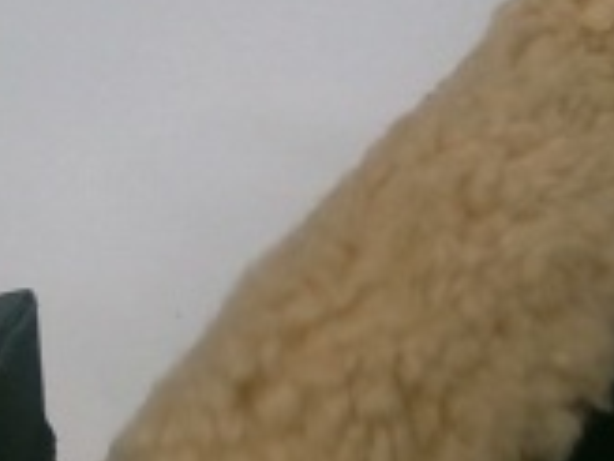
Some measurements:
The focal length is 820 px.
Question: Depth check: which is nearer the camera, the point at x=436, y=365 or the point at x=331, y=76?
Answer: point at x=436, y=365

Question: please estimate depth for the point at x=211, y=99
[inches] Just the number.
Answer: 10.1

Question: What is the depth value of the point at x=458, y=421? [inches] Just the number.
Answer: 3.4

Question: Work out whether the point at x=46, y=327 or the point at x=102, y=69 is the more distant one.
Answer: point at x=102, y=69

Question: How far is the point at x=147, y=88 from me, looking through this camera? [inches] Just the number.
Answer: 10.6

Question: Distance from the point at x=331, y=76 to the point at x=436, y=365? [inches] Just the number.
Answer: 6.6

